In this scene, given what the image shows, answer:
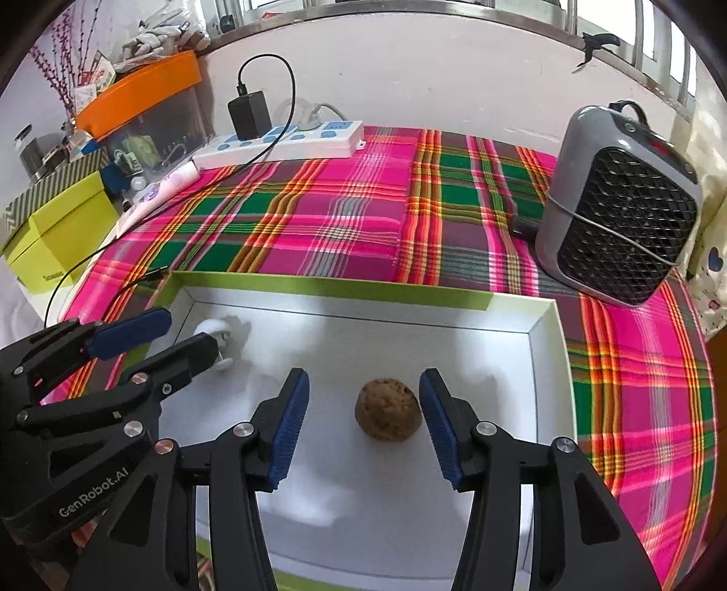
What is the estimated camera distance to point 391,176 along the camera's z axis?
0.263 metres

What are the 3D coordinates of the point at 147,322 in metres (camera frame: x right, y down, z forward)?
(-0.123, 0.010, 0.127)

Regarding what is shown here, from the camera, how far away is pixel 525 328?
144 mm

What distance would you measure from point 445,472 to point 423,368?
7.5 centimetres

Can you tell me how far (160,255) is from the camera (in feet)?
0.745

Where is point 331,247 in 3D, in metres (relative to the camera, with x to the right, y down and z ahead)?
(-0.022, -0.042, 0.204)

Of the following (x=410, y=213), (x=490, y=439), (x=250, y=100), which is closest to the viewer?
(x=490, y=439)

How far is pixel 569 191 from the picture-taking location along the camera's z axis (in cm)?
12.0

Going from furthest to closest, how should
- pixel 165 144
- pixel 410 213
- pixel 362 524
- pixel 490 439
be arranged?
pixel 165 144, pixel 410 213, pixel 362 524, pixel 490 439

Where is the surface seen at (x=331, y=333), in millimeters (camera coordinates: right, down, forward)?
(-17, 17, 162)

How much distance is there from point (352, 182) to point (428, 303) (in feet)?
0.566

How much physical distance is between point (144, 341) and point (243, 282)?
0.072 m

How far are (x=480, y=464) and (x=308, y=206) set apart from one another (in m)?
0.235

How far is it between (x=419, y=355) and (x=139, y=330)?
161 millimetres

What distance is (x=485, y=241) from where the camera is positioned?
197 mm

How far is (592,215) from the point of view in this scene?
11.5cm

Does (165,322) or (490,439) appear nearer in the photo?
(490,439)

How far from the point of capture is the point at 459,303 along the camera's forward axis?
0.137m

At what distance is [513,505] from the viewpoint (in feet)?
0.148

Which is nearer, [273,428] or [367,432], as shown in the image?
[273,428]

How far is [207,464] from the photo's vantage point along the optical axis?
6.4 centimetres

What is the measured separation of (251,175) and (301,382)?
0.952 feet

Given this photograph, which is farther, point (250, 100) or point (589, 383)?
point (250, 100)
